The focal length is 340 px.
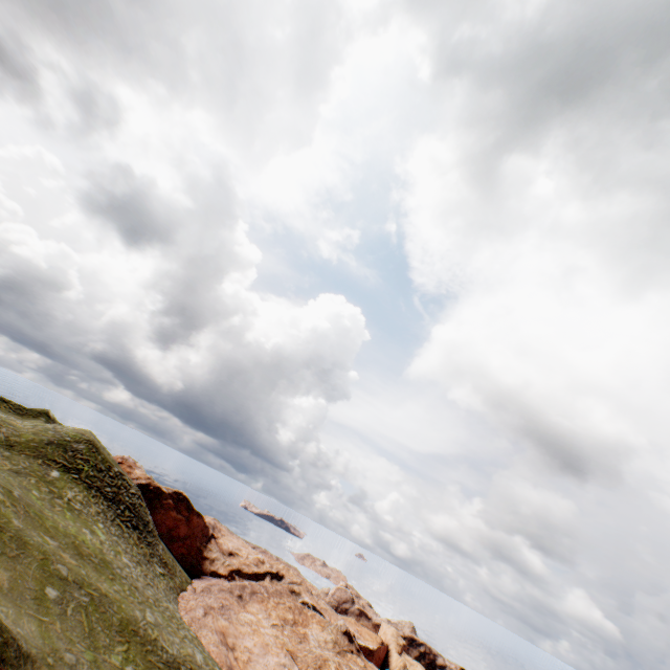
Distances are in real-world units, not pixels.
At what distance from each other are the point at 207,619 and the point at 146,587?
774 centimetres

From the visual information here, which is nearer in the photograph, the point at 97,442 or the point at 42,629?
the point at 42,629

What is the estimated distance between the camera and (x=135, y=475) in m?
52.3

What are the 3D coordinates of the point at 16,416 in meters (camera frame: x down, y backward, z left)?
(12.74, -52.59, 50.05)

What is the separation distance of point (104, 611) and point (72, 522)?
12.1m

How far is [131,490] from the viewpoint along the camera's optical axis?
42719 millimetres

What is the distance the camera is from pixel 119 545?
33.4m

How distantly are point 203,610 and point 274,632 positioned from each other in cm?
1115

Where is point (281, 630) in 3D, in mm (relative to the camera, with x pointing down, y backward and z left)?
(40223, -45562, 7333)

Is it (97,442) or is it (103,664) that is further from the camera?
(97,442)

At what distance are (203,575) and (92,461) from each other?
31.0 metres

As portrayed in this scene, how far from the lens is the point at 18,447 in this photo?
1359 inches

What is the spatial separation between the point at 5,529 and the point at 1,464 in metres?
15.4

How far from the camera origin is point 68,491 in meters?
33.8

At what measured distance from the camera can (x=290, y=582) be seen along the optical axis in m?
70.6

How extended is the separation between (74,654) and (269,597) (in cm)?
4473

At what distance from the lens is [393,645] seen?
71.1m

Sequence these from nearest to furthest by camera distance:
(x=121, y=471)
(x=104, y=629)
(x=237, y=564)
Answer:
(x=104, y=629) < (x=121, y=471) < (x=237, y=564)

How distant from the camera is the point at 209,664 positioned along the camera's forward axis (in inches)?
1033

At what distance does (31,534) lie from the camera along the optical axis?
21.2 metres

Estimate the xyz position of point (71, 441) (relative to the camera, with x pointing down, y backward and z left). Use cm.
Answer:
(1272, -4009, 3151)

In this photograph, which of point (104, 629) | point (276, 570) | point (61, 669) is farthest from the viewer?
point (276, 570)

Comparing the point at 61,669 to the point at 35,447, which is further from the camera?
the point at 35,447
